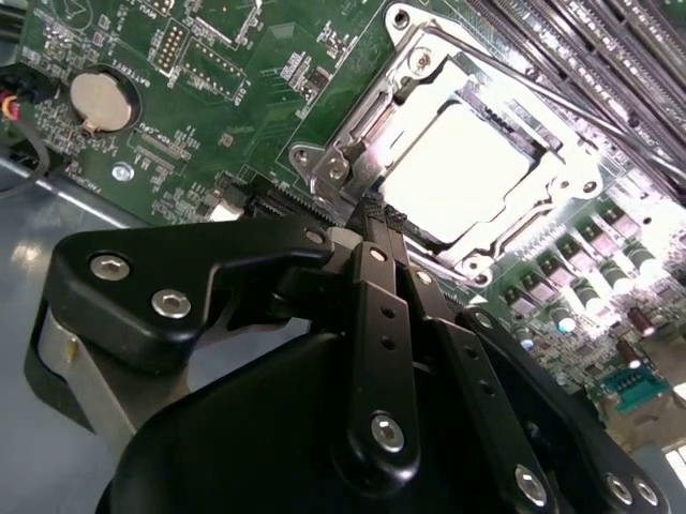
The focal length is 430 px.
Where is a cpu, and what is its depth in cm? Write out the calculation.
Location: (461, 172)
Endpoints: (417, 224), (495, 130)
Size in pixels = √((495 - 417)² + (224 - 130)²) = 122 px
Physical size ≈ 4.3 cm
Distance from the camera = focal length · physical size / size in pixels = 430 · 4.3 / 122 = 15.2 cm
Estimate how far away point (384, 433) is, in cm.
6.3
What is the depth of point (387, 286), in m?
0.106
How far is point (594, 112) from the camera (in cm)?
14.3
